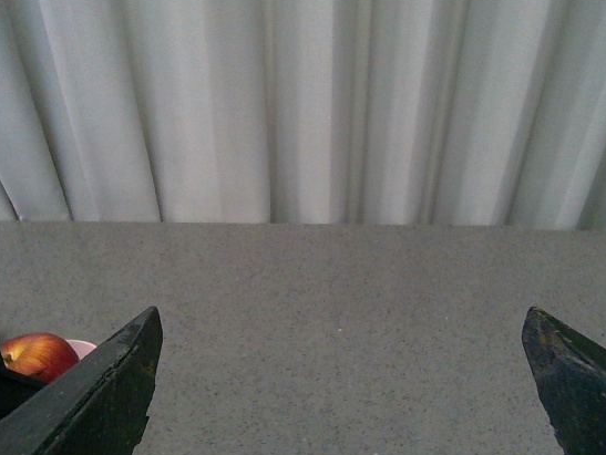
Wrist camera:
**Question:** Give me the direct distance from the spot at pixel 463,400 to the spot at pixel 183,350. Measure in centimeters. Round it. Number only.
**Answer:** 29

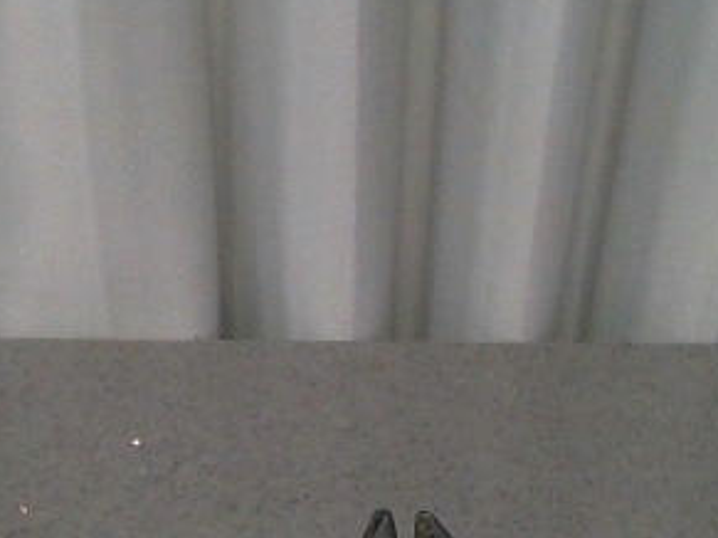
**Question:** Give me the direct distance from the spot at pixel 45,376 to the spot at pixel 541,529. Measure in centimeters. Round it. Number only.
**Answer:** 33

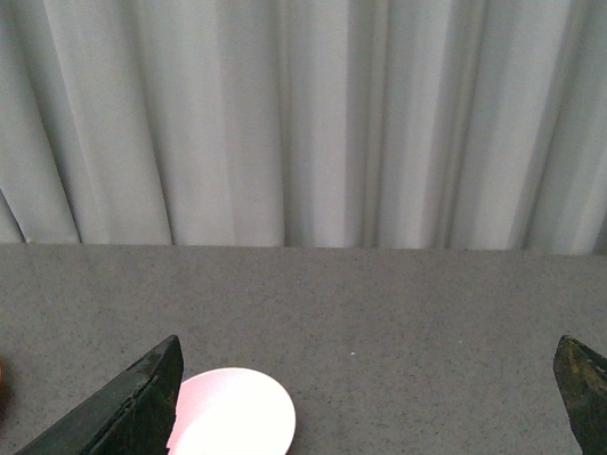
**Question:** Give me the direct distance from the spot at pixel 88,18 to the spot at pixel 437,238. Measure in centimeters. Round it. Number only.
**Answer:** 57

